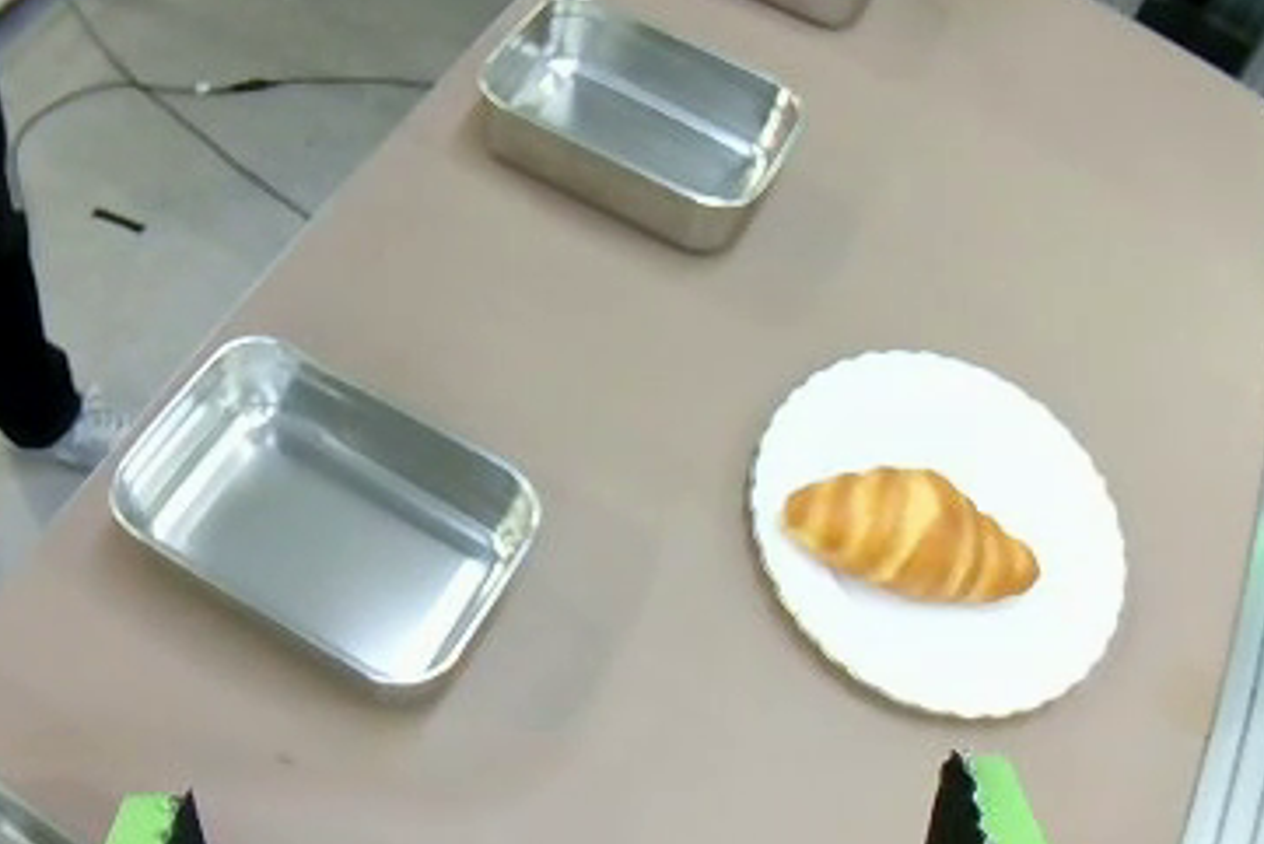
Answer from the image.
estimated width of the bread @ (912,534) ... 7 cm.
